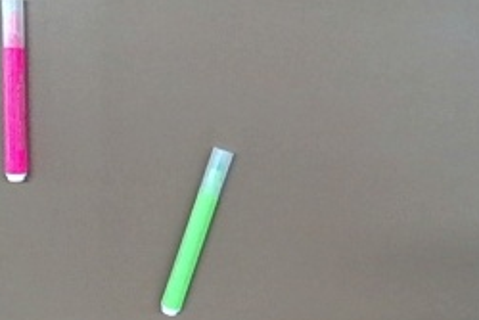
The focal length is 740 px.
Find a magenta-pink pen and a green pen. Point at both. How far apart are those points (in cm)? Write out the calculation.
Magenta-pink pen: at (12, 4), depth ≈ 53.3 cm
Green pen: at (221, 158), depth ≈ 55.0 cm
Gap in the image plane ≈ 18.6 cm
Depth gap = 55.0 − 53.3 = 1.7 cm
Total distance = √(gap in the image plane² + depth gap²) = √(18.6² + 1.7²) = 18.7 cm
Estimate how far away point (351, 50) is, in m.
0.542
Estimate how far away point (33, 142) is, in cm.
55.4
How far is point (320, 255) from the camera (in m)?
0.567
